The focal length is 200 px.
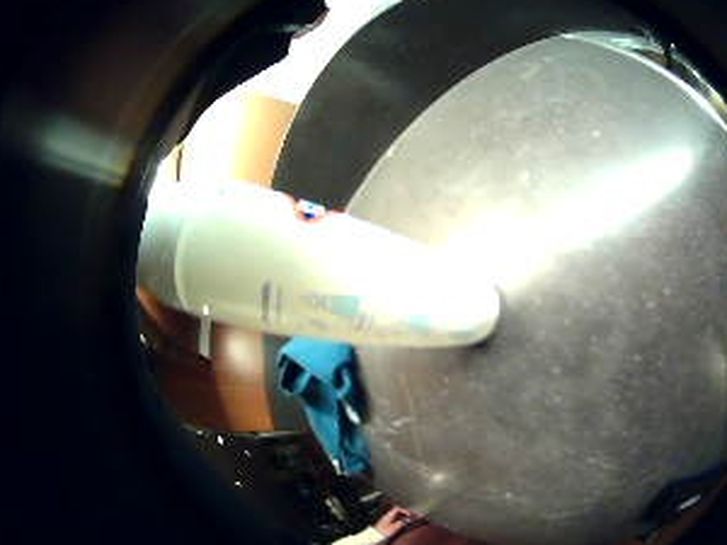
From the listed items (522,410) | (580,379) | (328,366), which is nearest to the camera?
(580,379)

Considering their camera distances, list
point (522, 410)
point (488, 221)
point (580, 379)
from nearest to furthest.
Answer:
point (580, 379), point (522, 410), point (488, 221)

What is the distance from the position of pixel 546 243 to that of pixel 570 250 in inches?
0.65

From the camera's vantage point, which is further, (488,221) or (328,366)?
(328,366)

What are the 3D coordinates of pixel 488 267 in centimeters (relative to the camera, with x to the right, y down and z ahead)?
(8.5, -0.4, 11.8)

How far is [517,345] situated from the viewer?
0.283 feet

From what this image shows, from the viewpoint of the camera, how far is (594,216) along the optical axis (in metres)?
0.050

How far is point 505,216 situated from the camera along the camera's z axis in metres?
0.109

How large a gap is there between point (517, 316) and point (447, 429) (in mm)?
119

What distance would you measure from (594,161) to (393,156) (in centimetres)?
33.4

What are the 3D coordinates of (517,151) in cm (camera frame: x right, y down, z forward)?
(11.0, -10.2, 10.4)

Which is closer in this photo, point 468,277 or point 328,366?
point 468,277

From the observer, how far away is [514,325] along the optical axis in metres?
0.090

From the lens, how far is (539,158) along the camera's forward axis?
0.086m

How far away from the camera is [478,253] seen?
0.128 meters

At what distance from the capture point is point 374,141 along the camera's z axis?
34.8 centimetres

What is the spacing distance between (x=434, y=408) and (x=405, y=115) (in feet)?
1.421

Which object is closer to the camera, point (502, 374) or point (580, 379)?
point (580, 379)

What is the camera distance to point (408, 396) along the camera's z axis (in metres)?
0.180

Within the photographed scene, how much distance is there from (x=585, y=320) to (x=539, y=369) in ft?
0.127

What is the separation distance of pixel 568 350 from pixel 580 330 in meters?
0.013

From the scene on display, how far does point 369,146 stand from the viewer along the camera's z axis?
35.9 centimetres

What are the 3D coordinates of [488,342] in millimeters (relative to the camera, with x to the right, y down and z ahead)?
(79, 48, 106)
